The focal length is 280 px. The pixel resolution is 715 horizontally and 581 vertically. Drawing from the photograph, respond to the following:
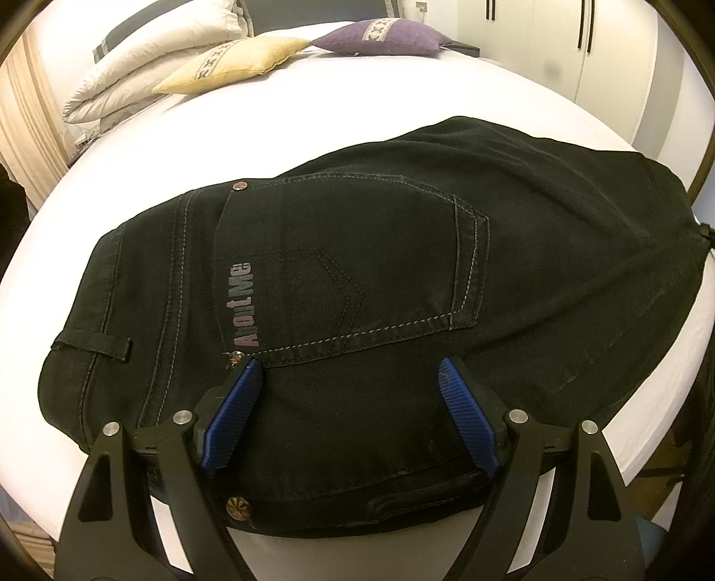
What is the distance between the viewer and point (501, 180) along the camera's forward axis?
0.184m

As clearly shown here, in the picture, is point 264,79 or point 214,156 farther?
point 264,79

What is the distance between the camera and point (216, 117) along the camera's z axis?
1.427 ft

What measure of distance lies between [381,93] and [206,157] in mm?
329

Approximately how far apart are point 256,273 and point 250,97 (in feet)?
1.902

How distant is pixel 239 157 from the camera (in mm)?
307

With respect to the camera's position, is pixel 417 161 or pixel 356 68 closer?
pixel 417 161

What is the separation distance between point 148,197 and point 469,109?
0.526m

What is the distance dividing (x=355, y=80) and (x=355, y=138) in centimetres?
33.1

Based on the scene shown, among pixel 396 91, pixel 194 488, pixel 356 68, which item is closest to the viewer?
pixel 194 488

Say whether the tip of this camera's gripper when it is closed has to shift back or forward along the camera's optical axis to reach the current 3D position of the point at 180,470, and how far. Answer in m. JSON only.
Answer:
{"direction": "back", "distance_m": 0.084}

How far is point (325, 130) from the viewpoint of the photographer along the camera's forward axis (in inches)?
12.75

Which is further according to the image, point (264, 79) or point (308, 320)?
point (264, 79)

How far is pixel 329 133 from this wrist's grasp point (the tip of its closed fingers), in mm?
307

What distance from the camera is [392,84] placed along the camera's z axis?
0.445 meters

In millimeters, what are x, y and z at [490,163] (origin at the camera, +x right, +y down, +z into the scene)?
(115, -106, 188)

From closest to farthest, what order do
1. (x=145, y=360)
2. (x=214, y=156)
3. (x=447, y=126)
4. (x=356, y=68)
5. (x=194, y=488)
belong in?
(x=194, y=488)
(x=145, y=360)
(x=447, y=126)
(x=214, y=156)
(x=356, y=68)

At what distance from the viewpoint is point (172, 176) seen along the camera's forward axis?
313mm

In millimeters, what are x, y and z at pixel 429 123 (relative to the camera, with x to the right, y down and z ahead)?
(110, -236, 323)

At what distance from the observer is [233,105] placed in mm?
467

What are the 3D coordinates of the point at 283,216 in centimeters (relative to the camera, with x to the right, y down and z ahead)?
(-4.3, -4.8, 16.7)

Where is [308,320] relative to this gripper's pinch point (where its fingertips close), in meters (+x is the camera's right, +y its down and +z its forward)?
(-0.021, -0.021, 0.005)

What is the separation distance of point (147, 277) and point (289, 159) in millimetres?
208

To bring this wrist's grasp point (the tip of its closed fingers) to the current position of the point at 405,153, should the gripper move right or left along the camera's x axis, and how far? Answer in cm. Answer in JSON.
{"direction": "right", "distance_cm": 4.5}

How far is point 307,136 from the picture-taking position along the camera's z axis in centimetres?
31.9

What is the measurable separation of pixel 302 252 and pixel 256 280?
0.099ft

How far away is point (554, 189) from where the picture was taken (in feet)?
0.567
